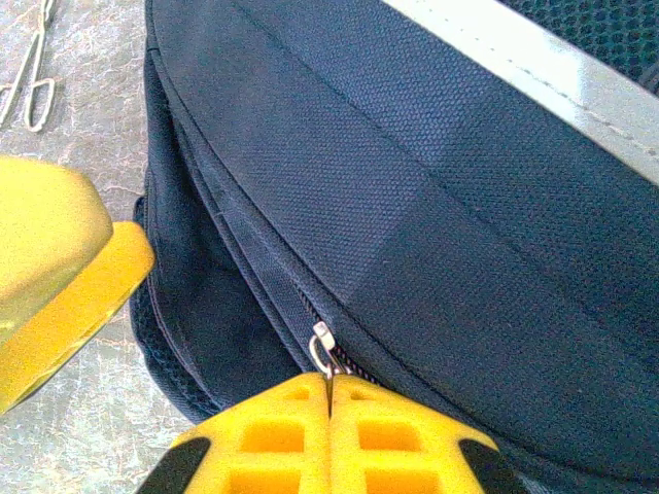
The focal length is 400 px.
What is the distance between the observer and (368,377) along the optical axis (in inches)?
3.28

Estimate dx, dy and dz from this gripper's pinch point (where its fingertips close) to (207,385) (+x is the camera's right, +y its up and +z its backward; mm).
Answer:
(-38, -8, -28)

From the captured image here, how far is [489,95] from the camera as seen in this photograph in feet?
0.232

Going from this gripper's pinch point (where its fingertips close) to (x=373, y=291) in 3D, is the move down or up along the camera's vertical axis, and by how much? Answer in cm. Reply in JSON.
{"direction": "up", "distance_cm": 2.5}

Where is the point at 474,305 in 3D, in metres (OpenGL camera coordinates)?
(0.026, -0.011, -0.074)

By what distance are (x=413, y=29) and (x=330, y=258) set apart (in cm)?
4.9

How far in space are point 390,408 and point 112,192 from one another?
0.274 m

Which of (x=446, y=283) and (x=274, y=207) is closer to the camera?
(x=446, y=283)

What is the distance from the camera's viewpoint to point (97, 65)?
318mm

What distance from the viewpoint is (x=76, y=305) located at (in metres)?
0.119

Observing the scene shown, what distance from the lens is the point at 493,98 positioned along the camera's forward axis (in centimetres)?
7.1

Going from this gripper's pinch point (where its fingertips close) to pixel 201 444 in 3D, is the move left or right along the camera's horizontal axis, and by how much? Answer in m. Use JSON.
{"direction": "left", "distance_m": 0.021}

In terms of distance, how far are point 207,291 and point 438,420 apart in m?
0.093

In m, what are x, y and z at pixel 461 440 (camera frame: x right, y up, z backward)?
(0.020, -0.031, -0.063)

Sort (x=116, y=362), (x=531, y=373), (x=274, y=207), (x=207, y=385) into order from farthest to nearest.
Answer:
1. (x=116, y=362)
2. (x=207, y=385)
3. (x=274, y=207)
4. (x=531, y=373)

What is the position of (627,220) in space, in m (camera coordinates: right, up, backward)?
(0.046, 0.004, -0.062)

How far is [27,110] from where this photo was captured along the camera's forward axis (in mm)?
350

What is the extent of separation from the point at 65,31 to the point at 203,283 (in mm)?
346

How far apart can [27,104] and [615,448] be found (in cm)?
45.5

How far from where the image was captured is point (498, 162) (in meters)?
0.070

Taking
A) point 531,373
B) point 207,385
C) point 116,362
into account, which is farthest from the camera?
point 116,362

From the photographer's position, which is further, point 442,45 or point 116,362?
point 116,362

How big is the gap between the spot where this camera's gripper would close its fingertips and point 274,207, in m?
0.047

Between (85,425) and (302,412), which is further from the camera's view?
(85,425)

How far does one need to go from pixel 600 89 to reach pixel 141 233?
0.402 ft

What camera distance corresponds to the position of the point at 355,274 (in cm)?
8.4

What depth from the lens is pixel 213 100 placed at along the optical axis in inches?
4.60
